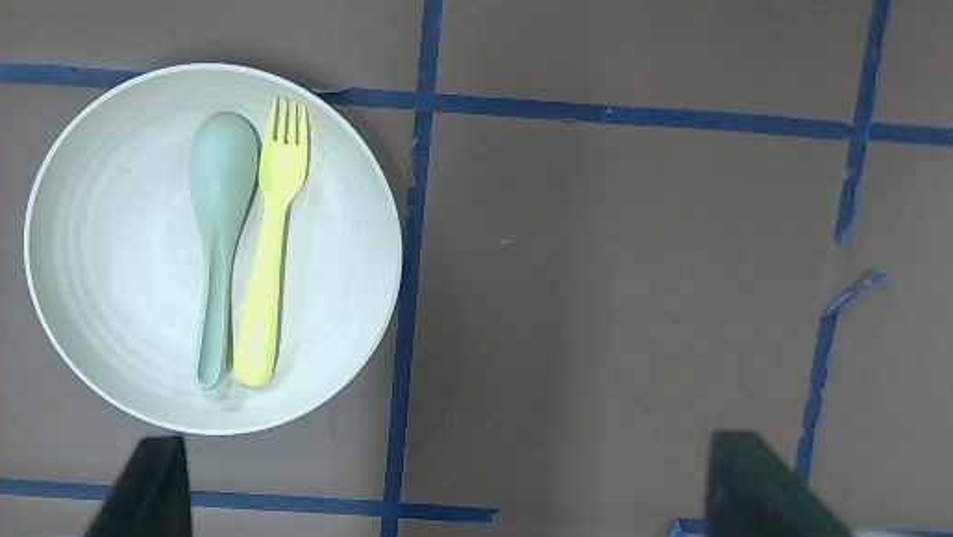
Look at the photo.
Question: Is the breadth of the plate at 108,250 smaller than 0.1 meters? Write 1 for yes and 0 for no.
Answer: 0

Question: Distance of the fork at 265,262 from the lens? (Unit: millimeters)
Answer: About 469 millimeters

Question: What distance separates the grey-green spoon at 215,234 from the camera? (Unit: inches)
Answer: About 18.4 inches

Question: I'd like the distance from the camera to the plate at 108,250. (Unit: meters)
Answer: About 0.476 meters

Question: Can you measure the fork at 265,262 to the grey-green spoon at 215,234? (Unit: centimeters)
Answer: About 3.1 centimeters

